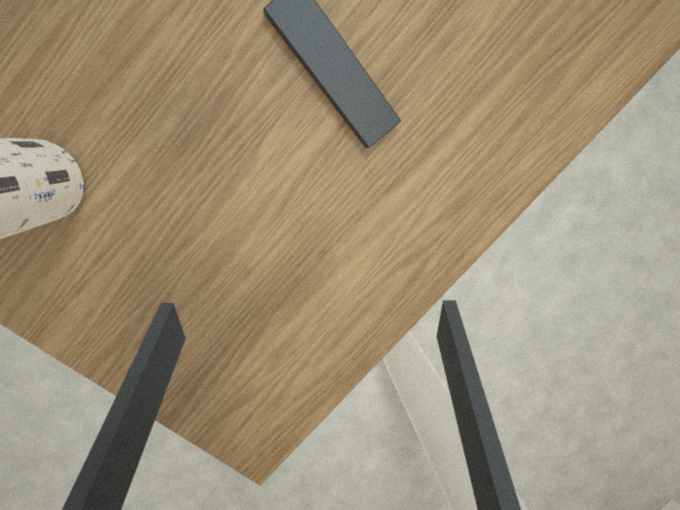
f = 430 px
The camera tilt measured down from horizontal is 74°.
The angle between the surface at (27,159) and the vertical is 0°.
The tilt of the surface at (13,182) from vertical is 0°.
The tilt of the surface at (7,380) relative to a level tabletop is 0°.
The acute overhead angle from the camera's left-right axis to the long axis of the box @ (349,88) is 51°.
